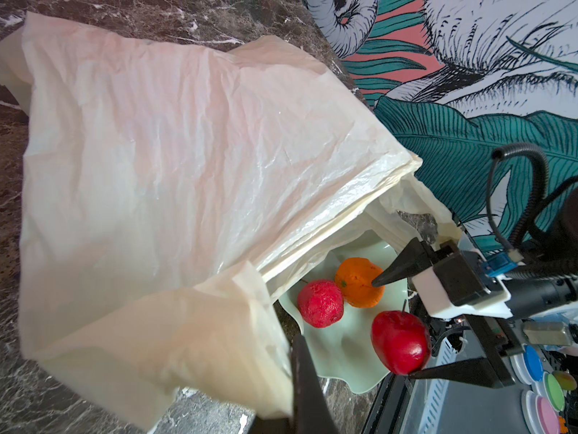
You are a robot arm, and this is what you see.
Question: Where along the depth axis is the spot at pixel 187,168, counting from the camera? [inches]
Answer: around 6.1 in

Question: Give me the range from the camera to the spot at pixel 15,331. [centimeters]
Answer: around 19.6 cm

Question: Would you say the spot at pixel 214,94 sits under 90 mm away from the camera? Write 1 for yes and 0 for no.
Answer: 0

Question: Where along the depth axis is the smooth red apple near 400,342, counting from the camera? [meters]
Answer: around 0.229 m

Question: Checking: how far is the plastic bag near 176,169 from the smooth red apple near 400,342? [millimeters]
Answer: around 236 mm

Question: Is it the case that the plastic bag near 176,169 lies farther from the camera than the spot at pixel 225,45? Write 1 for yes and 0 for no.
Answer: 0

